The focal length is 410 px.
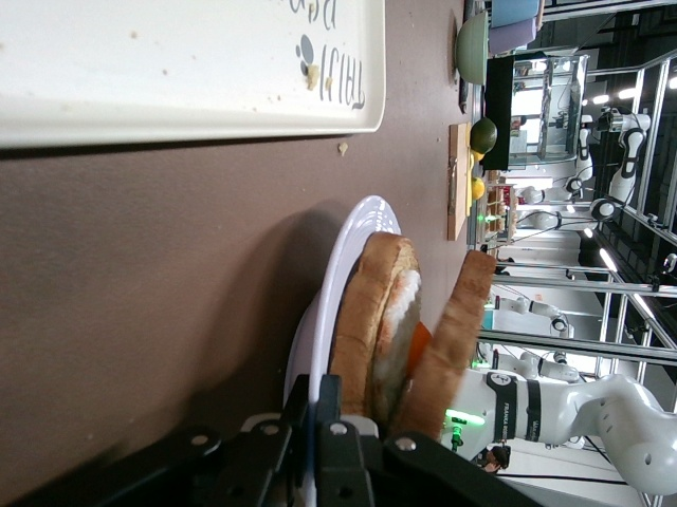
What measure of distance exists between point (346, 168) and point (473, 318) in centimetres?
12.9

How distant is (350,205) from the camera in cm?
28.3

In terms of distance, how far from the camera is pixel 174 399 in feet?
0.43

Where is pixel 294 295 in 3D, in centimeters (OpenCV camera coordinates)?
(-2.4, 1.9, 20.8)

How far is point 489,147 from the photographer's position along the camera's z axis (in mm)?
1031

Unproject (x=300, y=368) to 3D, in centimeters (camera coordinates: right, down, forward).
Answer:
(-1.8, 4.7, 17.6)

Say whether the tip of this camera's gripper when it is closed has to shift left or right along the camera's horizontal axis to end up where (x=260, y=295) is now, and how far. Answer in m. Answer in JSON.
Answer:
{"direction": "left", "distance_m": 0.025}

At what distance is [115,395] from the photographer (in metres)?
0.11

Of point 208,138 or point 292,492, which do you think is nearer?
point 292,492

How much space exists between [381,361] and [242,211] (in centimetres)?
9.4

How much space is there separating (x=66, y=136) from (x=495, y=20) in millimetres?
1163

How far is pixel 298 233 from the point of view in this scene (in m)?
0.21

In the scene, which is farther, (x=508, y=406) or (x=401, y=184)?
(x=508, y=406)

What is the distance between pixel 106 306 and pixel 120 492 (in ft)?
0.15

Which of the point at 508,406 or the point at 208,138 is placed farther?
the point at 508,406

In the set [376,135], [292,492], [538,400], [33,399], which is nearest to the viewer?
[33,399]

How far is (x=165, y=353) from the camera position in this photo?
12.8 cm

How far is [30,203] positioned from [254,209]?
8.8 cm

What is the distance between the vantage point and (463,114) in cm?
101.2

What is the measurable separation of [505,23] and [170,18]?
1123mm

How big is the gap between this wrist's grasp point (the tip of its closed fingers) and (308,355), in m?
0.02

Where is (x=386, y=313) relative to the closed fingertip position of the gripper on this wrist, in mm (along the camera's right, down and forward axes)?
(32, -35, 38)

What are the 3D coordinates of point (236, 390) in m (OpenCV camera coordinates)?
(-0.042, 0.053, 0.164)

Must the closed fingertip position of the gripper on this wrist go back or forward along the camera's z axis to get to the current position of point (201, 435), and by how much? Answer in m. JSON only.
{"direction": "back", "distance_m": 0.054}

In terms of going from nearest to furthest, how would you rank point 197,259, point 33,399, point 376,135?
point 33,399 < point 197,259 < point 376,135

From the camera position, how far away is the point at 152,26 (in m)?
0.11

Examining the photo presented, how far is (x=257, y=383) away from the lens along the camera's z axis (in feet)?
0.59
